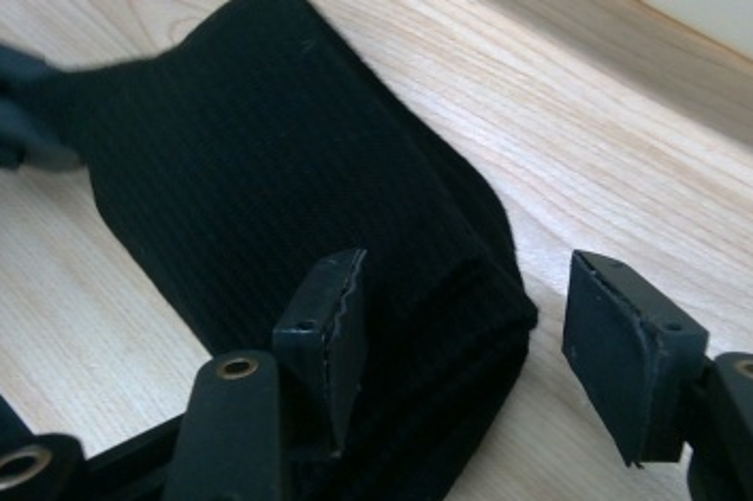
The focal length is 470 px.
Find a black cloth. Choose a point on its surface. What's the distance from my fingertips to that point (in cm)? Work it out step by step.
Where the fingertips would meet: at (462, 282), depth ~ 11.2 cm
Black cloth: at (265, 163), depth ~ 12.3 cm
Ahead = object depth - fingertip depth = 12.3 - 11.2 = 1.1 cm
Right of the fingertips ~ -5.1 cm
Down from the fingertips ~ -3.1 cm
Total distance = sqrt(ahead**2 + right**2 + down**2) = sqrt(1.1**2 + (-5.1)**2 + (-3.1)**2) = 6.1 cm
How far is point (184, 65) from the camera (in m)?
0.128
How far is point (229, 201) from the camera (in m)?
0.119
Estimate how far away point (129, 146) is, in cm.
11.7
